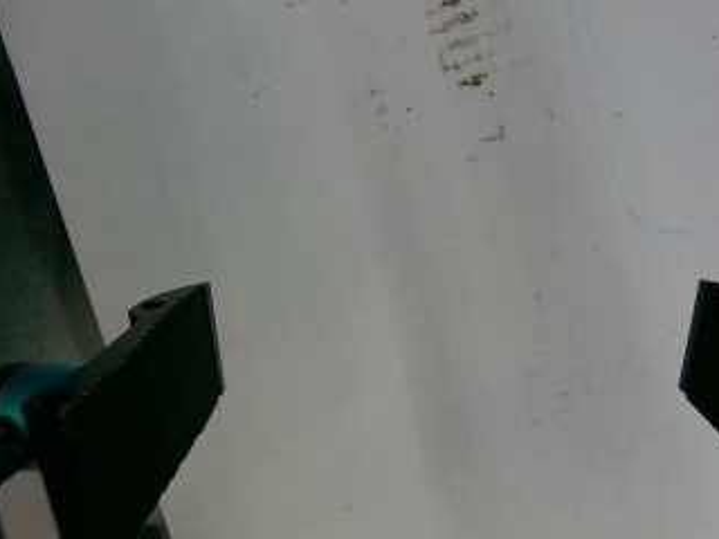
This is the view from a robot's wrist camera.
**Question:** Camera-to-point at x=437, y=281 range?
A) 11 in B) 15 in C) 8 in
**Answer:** A) 11 in

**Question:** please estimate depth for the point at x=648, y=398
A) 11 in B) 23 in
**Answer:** A) 11 in

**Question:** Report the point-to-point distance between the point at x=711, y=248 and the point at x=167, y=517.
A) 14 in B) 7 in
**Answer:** A) 14 in

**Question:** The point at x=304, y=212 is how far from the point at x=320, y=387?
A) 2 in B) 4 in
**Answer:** B) 4 in

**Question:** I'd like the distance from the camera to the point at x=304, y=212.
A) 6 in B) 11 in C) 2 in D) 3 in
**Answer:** B) 11 in

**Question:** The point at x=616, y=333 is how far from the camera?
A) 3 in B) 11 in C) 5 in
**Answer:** B) 11 in

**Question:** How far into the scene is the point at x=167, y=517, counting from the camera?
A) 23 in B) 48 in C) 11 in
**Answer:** C) 11 in

